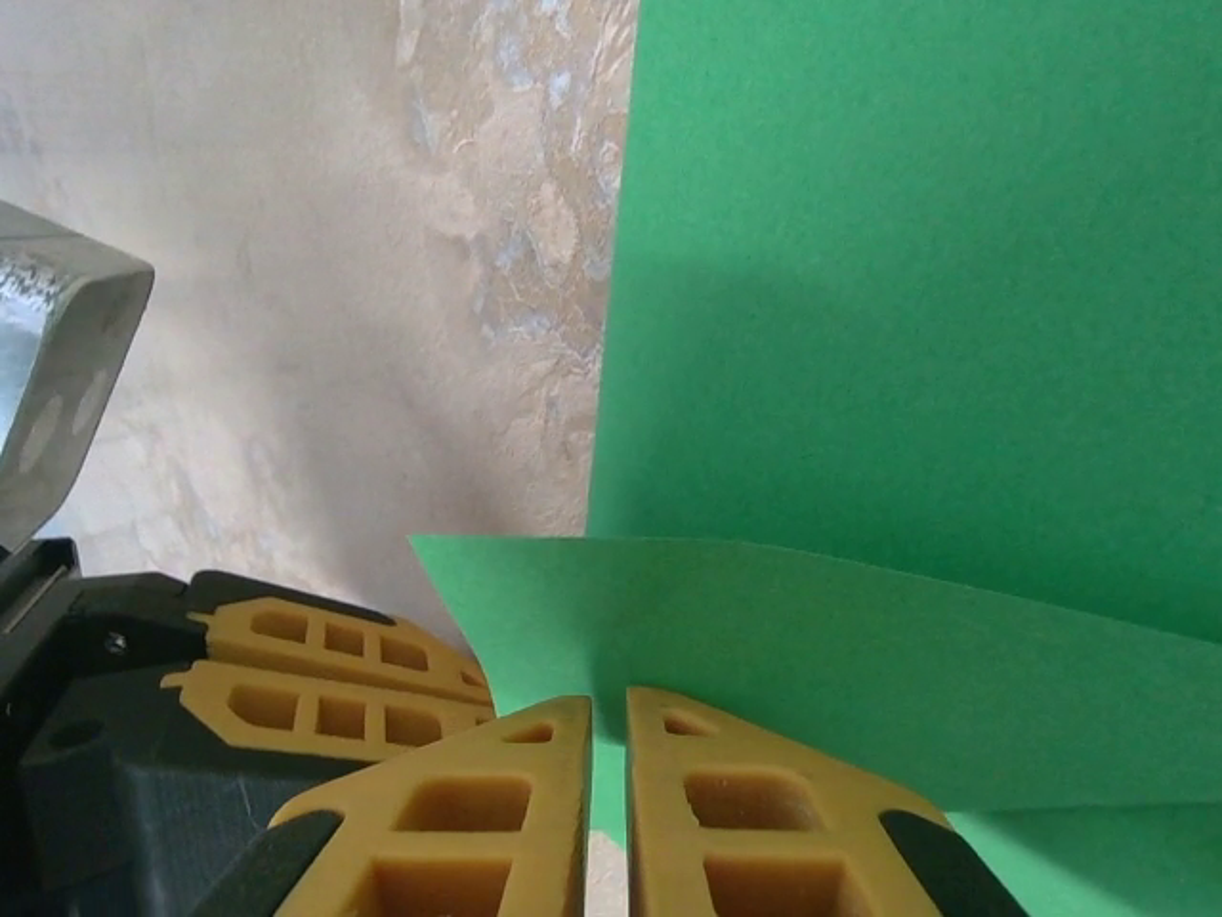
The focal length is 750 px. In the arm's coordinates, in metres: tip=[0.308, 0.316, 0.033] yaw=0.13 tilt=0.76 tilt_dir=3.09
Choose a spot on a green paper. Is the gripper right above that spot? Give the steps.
Green paper: pixel (913, 319)
Going straight down, the gripper lands at: (709, 655)
Error right in the image ≈ 0.024 m
Error up in the image ≈ 0.051 m
Image right, in the arm's axes = (cos(yaw), sin(yaw)) = (cos(0.13), sin(0.13)) = (0.992, 0.130)
Image up, in the arm's axes = (-sin(yaw), cos(yaw)) = (-0.130, 0.992)
Move = error right × image right + error up × image up = 0.024 × (0.992, 0.130) + 0.051 × (-0.130, 0.992) = (0.017, 0.054) m
New position = tip + move = (0.308, 0.316) + (0.017, 0.054) = (0.325, 0.370) m
Distance to move = √(0.017² + 0.054²) = 0.057 m
Lined up (within 0.02 m)? 0.057 ≥ 0.02, so no
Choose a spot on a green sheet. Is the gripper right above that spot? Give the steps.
Green sheet: pixel (999, 705)
Going straight down, the gripper lands at: (709, 655)
Error right in the image ≈ 0.040 m
Error up in the image ≈ 0.017 m (as if seen from straight overhead; perspective puts the point's pixel below the landing spot)
Image right, in the arm's axes = (cos(yaw), sin(yaw)) = (cos(0.13), sin(0.13)) = (0.992, 0.130)
Image up, in the arm's axes = (-sin(yaw), cos(yaw)) = (-0.130, 0.992)
Move = error right × image right + error up × image up = 0.040 × (0.992, 0.130) + 0.017 × (-0.130, 0.992) = (0.037, 0.022) m
New position = tip + move = (0.308, 0.316) + (0.037, 0.022) = (0.345, 0.338) m
Distance to move = √(0.037² + 0.022²) = 0.043 m
Lined up (within 0.02 m)? 0.043 ≥ 0.02, so no
